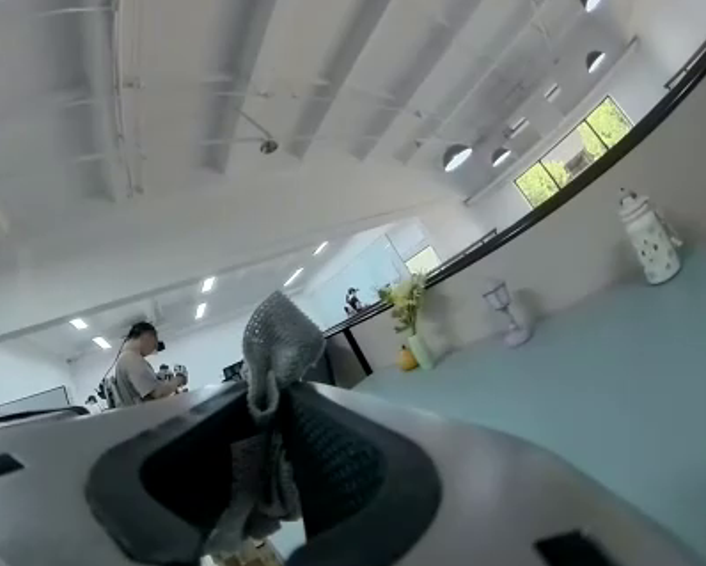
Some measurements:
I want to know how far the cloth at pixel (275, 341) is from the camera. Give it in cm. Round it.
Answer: 10 cm or so.
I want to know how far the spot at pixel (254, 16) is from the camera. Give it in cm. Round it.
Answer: 165 cm or so.
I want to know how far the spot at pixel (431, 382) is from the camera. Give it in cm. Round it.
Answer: 80 cm or so.
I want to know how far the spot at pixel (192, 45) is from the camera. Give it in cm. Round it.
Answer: 154 cm or so.
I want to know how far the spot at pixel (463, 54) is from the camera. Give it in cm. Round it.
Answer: 357 cm or so.
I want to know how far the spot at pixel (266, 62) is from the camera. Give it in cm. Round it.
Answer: 207 cm or so.
